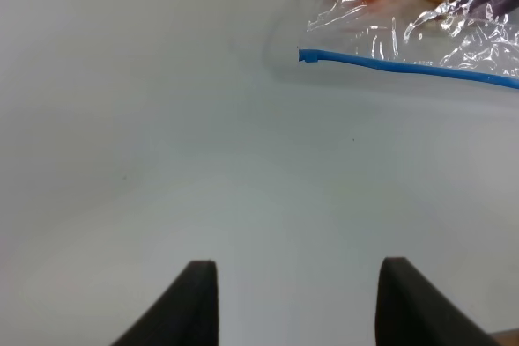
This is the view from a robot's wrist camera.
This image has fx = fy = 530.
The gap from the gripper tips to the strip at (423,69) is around 16.9 in.
